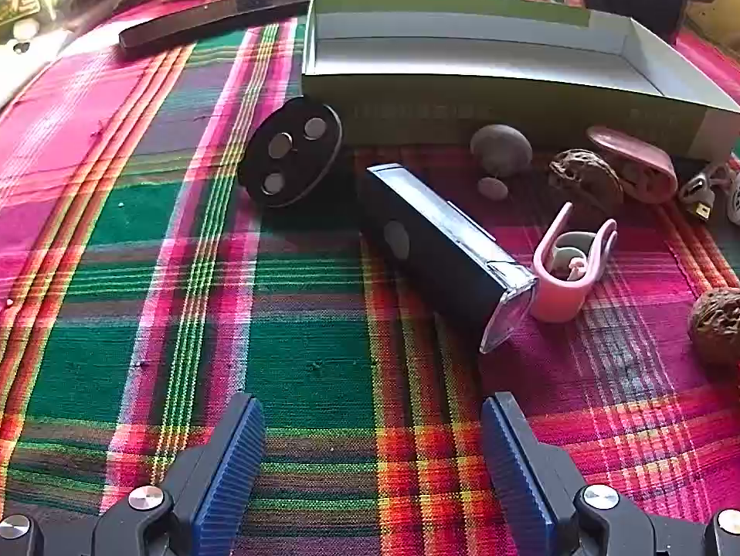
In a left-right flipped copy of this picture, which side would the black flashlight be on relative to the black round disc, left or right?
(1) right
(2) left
(2) left
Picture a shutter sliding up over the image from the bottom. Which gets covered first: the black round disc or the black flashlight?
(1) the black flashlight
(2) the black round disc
(1) the black flashlight
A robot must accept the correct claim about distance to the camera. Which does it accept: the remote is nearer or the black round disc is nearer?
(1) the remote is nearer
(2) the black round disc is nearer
(2) the black round disc is nearer
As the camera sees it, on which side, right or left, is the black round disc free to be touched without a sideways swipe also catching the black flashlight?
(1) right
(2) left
(2) left
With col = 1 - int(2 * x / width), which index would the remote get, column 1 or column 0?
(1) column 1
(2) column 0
(1) column 1
